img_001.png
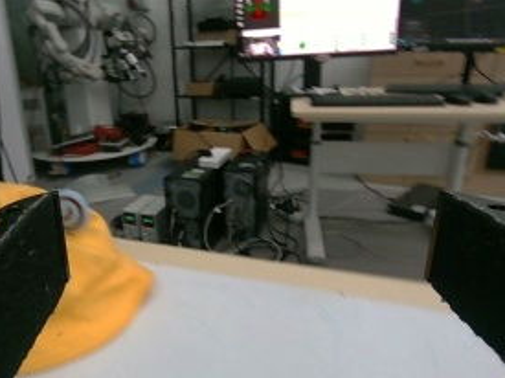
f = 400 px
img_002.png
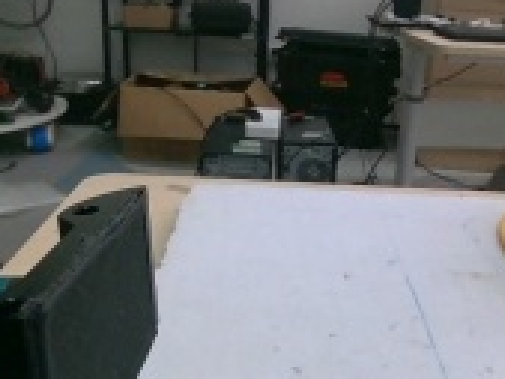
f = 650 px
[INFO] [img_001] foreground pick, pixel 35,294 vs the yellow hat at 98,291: Pixel 35,294
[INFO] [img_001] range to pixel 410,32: 1.65 m
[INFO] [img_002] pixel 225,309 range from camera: 0.31 m
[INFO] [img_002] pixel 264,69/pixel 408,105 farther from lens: Pixel 264,69
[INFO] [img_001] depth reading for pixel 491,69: 2.24 m
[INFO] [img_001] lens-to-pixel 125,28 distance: 3.10 m
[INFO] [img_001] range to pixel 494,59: 2.23 m
